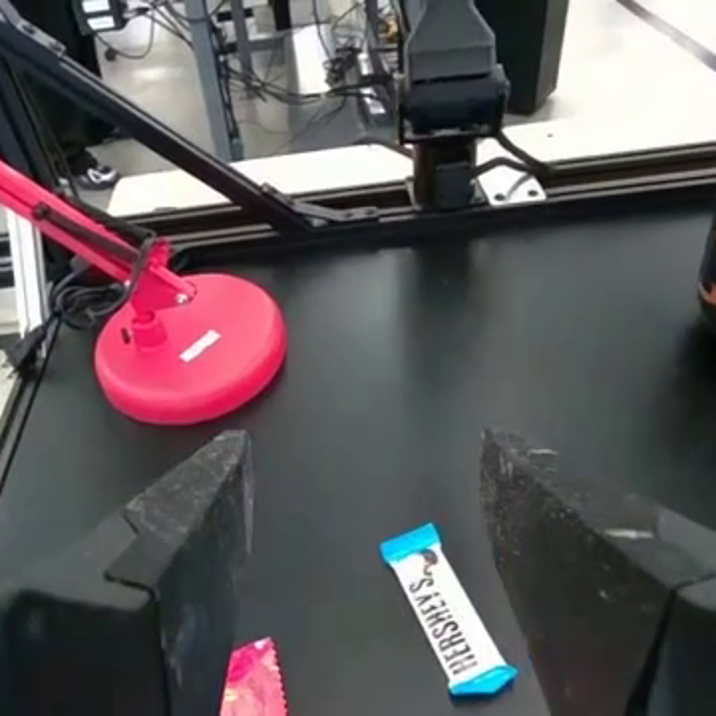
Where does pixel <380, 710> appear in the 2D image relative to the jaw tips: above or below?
Below
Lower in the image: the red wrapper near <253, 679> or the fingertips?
The red wrapper near <253, 679>
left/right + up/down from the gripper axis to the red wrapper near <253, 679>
3.5 centimeters left, 21.2 centimeters down
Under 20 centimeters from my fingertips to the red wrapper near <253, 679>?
No
